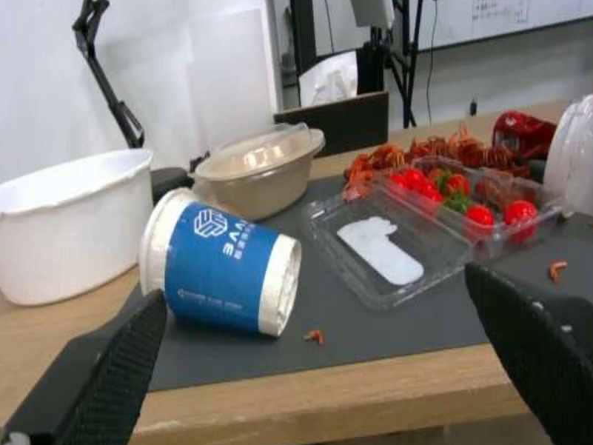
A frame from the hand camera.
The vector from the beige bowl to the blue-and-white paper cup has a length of 7 inches.
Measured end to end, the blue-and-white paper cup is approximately 5 inches.
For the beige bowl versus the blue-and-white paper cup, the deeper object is the beige bowl.
